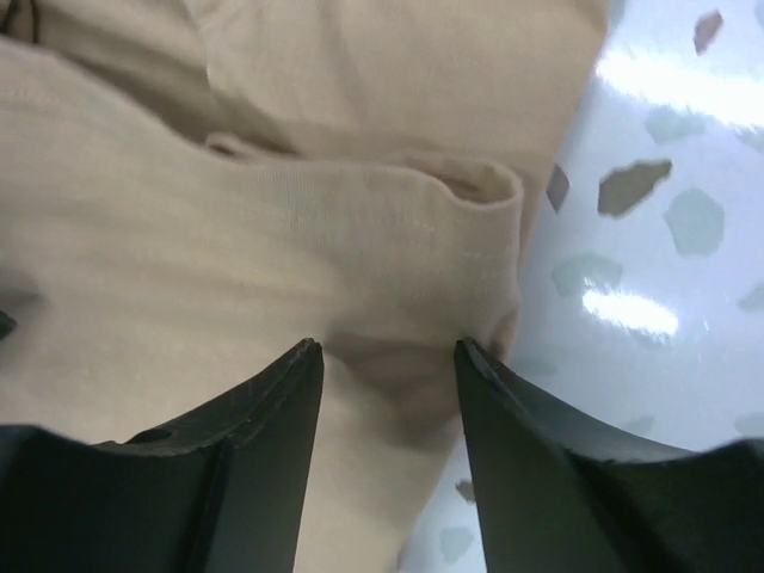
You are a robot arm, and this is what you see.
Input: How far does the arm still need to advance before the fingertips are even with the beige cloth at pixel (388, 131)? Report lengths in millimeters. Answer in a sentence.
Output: The beige cloth at pixel (388, 131) lies ahead of the gripper tips, along the gripper axis, by 39 mm.
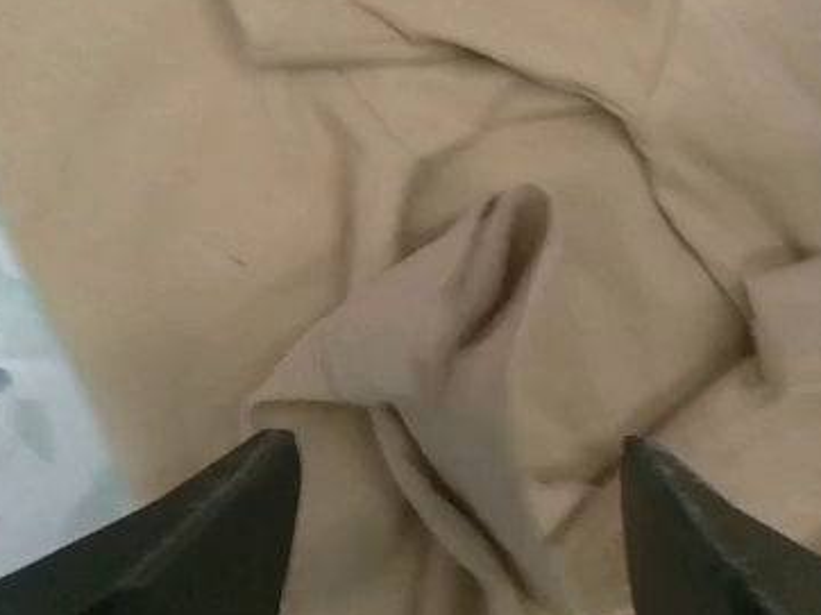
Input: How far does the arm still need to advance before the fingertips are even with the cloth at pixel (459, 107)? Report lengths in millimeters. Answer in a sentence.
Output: The cloth at pixel (459, 107) lies ahead of the gripper tips, along the gripper axis, by 105 mm.
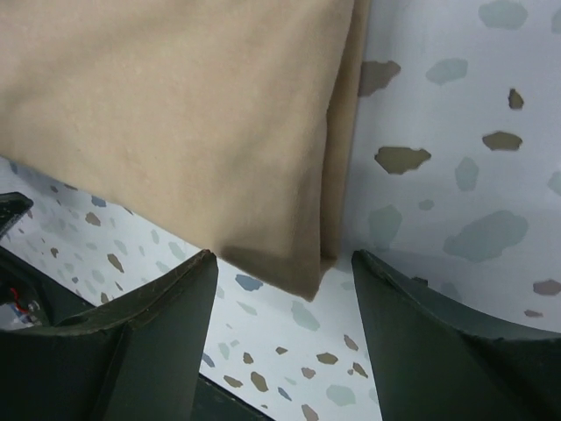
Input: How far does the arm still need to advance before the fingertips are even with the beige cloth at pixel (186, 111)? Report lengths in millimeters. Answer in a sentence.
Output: The beige cloth at pixel (186, 111) lies ahead of the gripper tips, along the gripper axis, by 47 mm.
